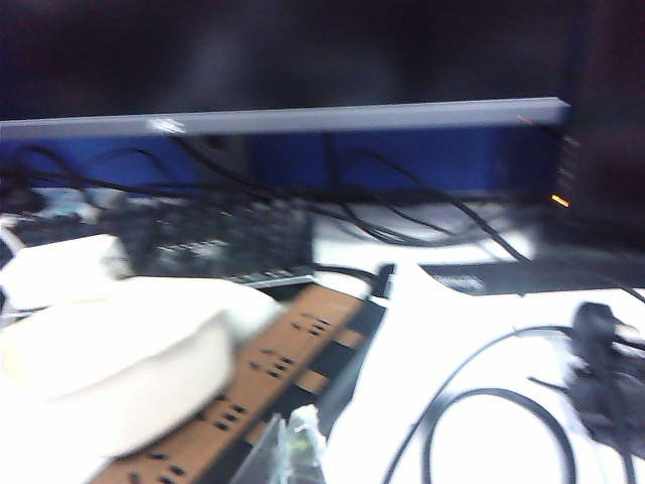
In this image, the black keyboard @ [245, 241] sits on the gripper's left.
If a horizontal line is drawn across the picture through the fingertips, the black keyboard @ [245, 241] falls above it.
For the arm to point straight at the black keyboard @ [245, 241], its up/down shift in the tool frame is 13 centimetres down.
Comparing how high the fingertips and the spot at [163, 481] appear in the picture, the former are higher.
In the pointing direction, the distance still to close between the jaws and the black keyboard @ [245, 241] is 28 centimetres.
